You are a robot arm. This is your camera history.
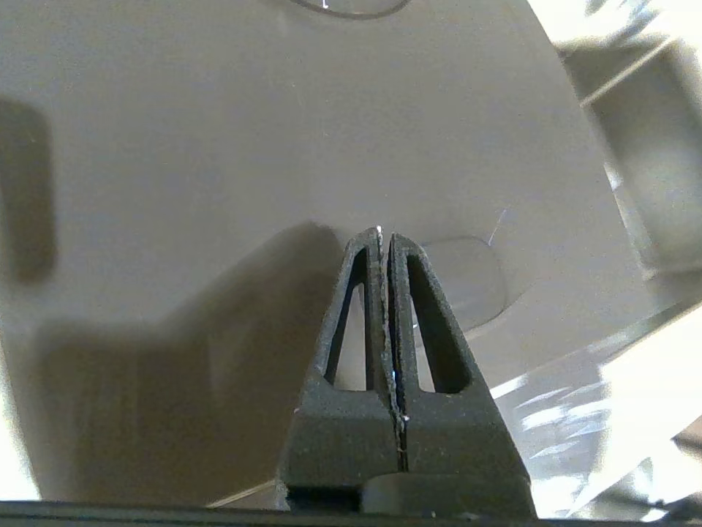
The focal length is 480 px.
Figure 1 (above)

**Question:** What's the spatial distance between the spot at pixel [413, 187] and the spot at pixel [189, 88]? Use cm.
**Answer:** 9.6 cm.

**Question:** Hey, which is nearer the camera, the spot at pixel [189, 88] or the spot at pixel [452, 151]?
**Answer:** The spot at pixel [189, 88].

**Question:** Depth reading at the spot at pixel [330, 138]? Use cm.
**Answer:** 19.3 cm.

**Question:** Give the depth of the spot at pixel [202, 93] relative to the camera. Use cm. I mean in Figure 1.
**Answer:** 17.8 cm.

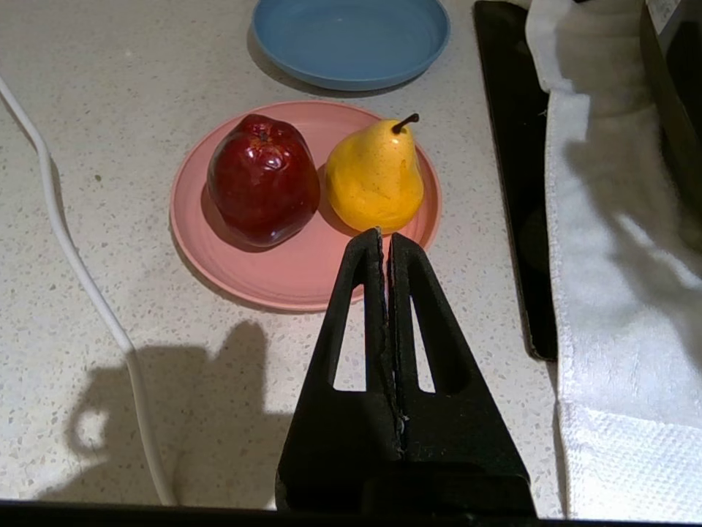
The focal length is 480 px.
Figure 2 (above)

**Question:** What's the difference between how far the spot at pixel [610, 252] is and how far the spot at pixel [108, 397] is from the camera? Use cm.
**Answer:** 8.0 cm.

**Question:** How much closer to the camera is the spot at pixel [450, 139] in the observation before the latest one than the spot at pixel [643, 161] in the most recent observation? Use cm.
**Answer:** 20.1 cm.

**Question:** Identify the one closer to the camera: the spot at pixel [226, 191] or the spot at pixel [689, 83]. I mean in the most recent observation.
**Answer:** The spot at pixel [226, 191].

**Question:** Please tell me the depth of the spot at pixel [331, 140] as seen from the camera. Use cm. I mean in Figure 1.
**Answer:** 19.3 cm.

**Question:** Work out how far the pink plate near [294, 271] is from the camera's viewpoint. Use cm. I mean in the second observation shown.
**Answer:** 33.7 cm.

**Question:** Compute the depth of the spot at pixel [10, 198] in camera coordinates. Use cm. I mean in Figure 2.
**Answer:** 36.1 cm.

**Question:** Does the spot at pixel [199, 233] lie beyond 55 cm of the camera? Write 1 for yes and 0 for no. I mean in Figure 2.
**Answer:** 0

